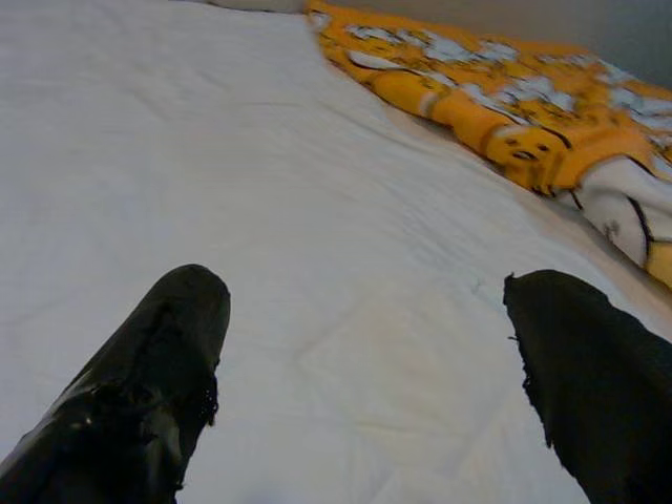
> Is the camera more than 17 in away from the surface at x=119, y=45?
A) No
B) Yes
B
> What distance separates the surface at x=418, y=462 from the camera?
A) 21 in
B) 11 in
B
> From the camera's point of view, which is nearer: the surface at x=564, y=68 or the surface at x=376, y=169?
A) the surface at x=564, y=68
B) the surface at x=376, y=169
B
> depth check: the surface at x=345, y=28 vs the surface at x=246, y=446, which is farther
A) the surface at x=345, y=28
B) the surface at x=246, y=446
A
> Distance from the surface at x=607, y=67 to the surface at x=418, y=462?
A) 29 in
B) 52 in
B
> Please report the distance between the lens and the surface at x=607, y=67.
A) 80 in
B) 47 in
B
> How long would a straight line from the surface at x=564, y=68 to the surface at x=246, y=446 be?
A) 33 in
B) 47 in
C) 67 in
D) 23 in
B
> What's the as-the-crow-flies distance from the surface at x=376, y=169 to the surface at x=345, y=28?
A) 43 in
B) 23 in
B
